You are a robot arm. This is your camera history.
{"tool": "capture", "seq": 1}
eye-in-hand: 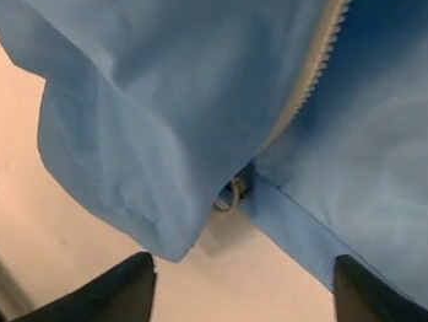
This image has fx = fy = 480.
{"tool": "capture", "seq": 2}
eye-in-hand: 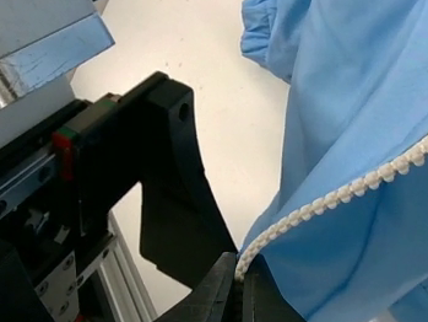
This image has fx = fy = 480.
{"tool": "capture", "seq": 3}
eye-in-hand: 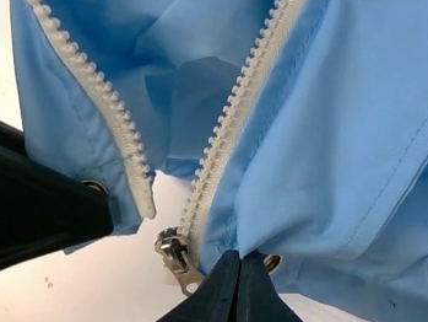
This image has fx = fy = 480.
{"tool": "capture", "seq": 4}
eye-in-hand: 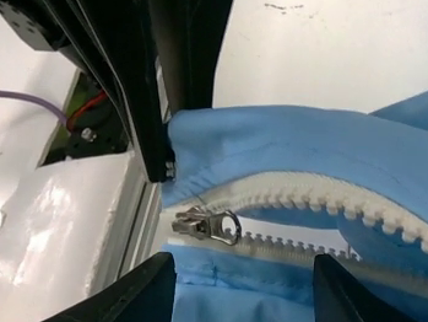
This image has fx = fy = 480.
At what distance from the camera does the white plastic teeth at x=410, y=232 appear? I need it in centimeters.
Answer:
Around 9.5 centimeters.
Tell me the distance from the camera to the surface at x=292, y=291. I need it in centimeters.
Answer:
Around 15.8 centimeters.
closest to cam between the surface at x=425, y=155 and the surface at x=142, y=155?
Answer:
The surface at x=425, y=155.
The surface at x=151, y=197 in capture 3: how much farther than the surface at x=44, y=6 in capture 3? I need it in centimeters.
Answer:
Around 2.9 centimeters.
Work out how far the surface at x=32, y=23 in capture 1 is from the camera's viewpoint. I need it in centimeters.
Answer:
Around 19.5 centimeters.
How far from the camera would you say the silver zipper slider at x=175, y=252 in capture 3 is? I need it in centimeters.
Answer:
Around 15.6 centimeters.
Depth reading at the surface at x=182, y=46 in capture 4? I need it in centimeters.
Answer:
Around 14.3 centimeters.
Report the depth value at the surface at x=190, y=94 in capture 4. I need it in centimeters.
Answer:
Around 15.2 centimeters.
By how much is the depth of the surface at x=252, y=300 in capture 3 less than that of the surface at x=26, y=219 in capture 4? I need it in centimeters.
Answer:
34.9 centimeters.
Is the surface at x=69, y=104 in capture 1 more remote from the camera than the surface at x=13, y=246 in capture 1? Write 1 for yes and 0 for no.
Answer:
0
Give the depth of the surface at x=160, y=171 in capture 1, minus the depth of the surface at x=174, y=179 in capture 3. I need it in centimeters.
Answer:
-9.3 centimeters.
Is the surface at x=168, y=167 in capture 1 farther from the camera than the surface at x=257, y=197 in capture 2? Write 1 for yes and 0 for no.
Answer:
0
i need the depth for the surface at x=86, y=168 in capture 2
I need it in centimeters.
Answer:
Around 18.5 centimeters.
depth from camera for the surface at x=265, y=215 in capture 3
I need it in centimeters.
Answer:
Around 13.9 centimeters.
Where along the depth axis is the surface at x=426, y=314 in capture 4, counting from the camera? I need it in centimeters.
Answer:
Around 12.0 centimeters.
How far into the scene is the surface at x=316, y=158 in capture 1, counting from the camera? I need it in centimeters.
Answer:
Around 20.6 centimeters.
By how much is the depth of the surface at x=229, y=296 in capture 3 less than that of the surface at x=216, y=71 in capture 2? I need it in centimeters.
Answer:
34.2 centimeters.
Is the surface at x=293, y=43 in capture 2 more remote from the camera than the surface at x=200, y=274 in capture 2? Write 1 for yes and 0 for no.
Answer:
1
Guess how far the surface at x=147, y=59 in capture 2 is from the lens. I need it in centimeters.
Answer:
Around 55.6 centimeters.
